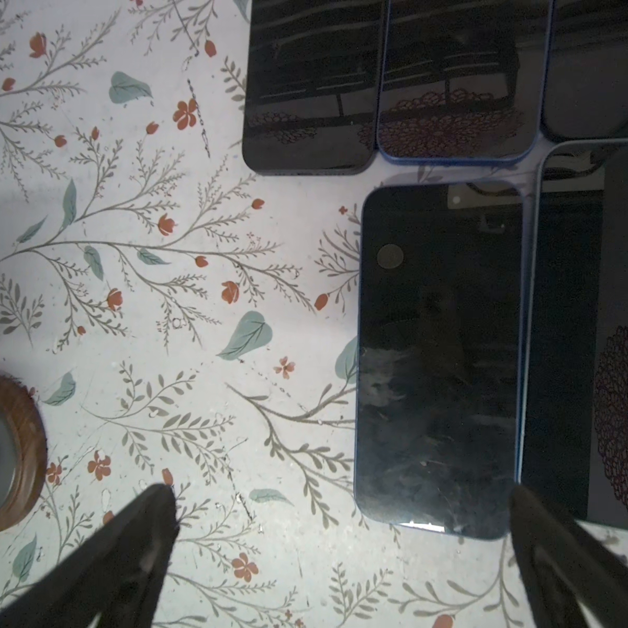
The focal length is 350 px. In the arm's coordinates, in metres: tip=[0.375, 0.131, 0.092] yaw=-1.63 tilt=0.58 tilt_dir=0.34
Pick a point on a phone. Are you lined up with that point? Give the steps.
Phone: at (313, 68)
Where the gripper would land: (383, 432)
Error right in the picture ~ -0.035 m
Error up in the picture ~ 0.170 m
Picture right, in the arm's axes = (cos(yaw), sin(yaw)) = (cos(-1.63), sin(-1.63)) = (-0.059, -0.998)
Picture up, in the arm's axes = (-sin(yaw), cos(yaw)) = (0.998, -0.059)
Move = error right * picture right + error up * picture up = -0.035 * (-0.059, -0.998) + 0.170 * (0.998, -0.059) = (0.172, 0.025) m
Goal = tip + move = (0.375, 0.131) + (0.172, 0.025) = (0.547, 0.156) m
Length of the move = sqrt(0.172**2 + 0.025**2) = 0.174 m
Lined up (within 0.02 m)? 0.174 >= 0.02, so no
